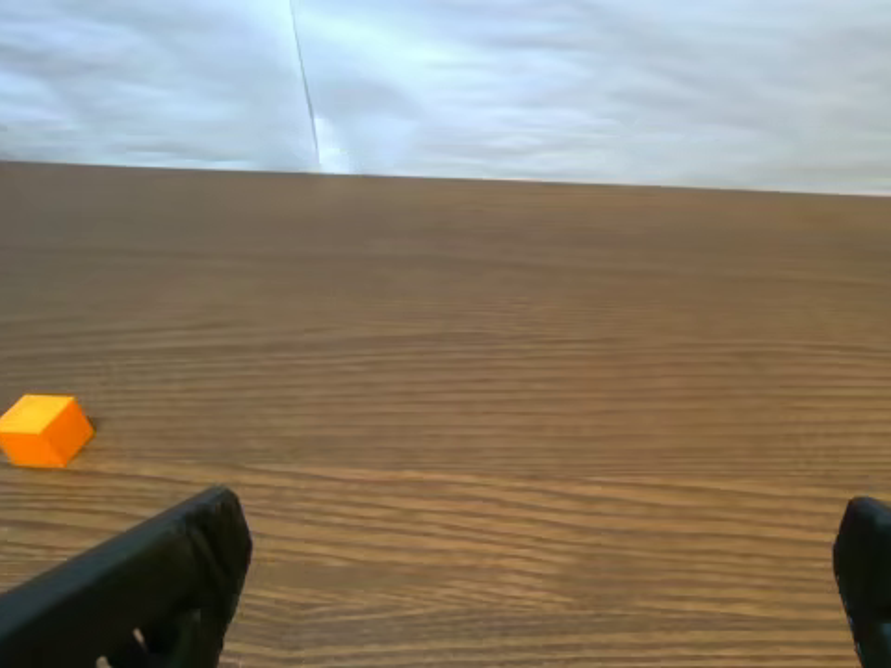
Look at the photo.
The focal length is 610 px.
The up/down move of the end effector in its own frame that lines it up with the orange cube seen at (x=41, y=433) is 109 millimetres down.
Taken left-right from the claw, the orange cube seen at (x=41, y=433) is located 251 millimetres to the left.
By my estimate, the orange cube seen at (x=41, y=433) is 300 millimetres from the camera.
